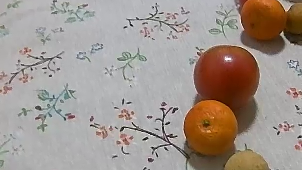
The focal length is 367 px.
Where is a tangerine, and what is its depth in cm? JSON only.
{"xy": [210, 127], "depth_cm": 20.2}
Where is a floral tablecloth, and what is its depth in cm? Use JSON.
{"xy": [64, 70], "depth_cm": 27.3}
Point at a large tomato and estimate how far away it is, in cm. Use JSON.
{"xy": [226, 76], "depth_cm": 21.3}
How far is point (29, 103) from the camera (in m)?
0.26
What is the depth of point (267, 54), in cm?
26.8
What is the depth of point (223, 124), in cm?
20.2
